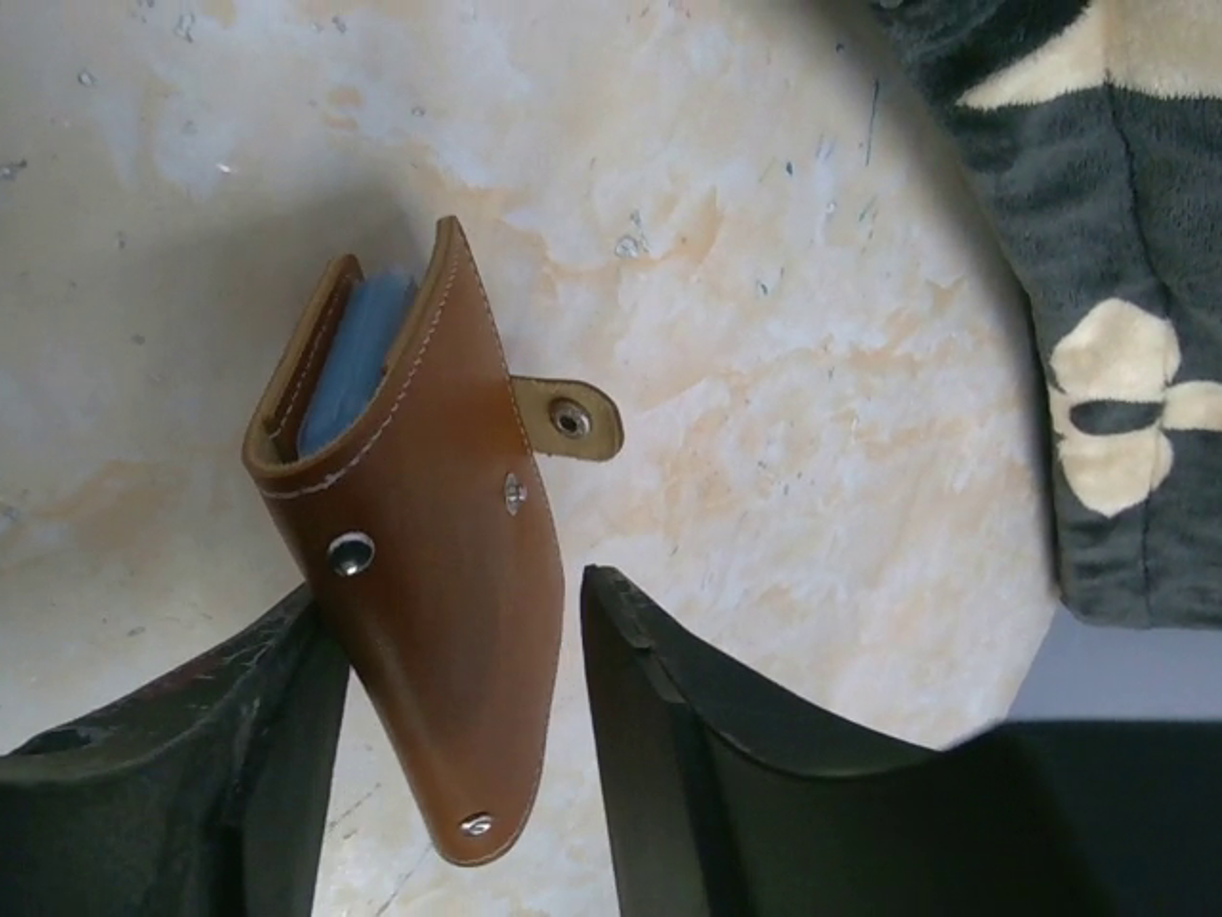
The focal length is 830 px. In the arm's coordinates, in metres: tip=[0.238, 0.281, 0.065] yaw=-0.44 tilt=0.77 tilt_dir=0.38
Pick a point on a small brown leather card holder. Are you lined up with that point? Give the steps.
Small brown leather card holder: pixel (409, 507)
Spot straight below the gripper: (469, 577)
Gap right in the image ≈ -0.017 m
Gap up in the image ≈ 0.021 m
Image right, in the arm's axes = (cos(yaw), sin(yaw)) = (cos(-0.44), sin(-0.44)) = (0.905, -0.426)
Image up, in the arm's axes = (-sin(yaw), cos(yaw)) = (0.426, 0.905)
Move = gap right × image right + gap up × image up = -0.017 × (0.905, -0.426) + 0.021 × (0.426, 0.905) = (-0.006, 0.026) m
New position = tip + move = (0.238, 0.281) + (-0.006, 0.026) = (0.232, 0.307) m
Distance to move = √((-0.006)² + 0.026²) = 0.027 m
Lined up (within 0.02 m)? 0.027 ≥ 0.02, so no
